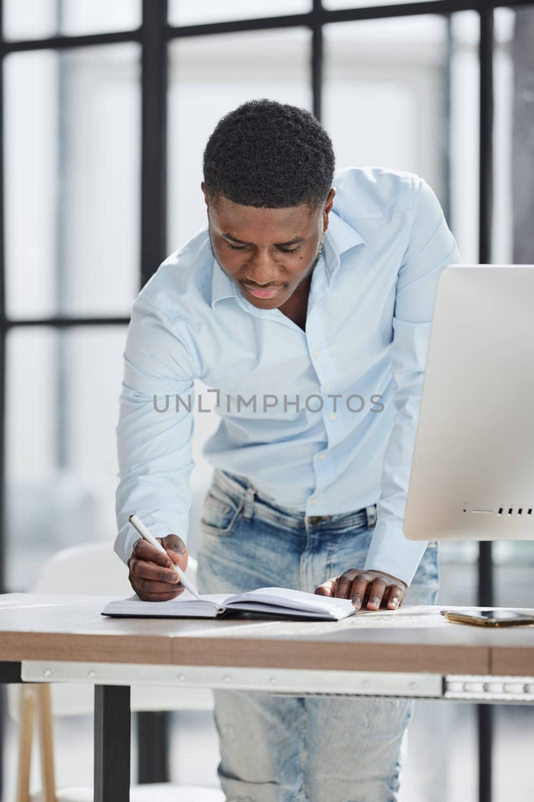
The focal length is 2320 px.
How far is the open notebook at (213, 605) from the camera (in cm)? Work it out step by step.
Edge pixels: (107, 604), (355, 609)
True size ≈ 29.9 cm
Size in the image = √((355 − 107)² + (609 − 604)²) = 248 px
Distance from the camera = focal length × true size ÷ size in the image = 2320 × 29.9 ÷ 248 = 279.7 cm
